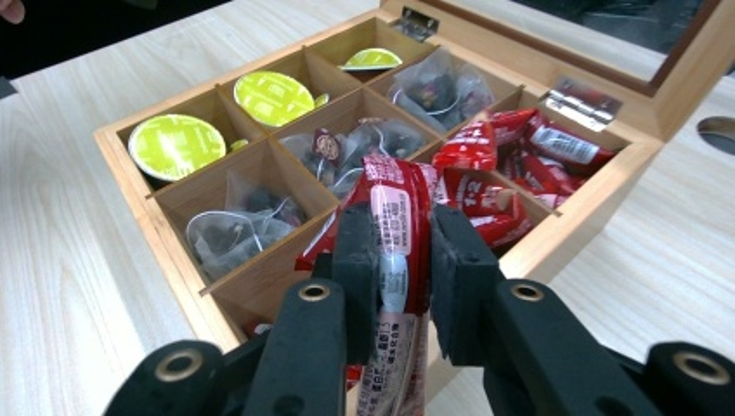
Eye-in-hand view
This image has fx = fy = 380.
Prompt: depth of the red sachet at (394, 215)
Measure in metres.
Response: 0.086 m

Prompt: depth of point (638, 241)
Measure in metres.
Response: 0.241 m

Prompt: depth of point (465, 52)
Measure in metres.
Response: 0.255 m

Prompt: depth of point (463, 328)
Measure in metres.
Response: 0.070 m

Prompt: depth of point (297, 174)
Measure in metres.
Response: 0.200 m

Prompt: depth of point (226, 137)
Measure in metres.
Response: 0.269 m

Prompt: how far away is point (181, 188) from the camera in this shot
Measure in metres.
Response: 0.197 m

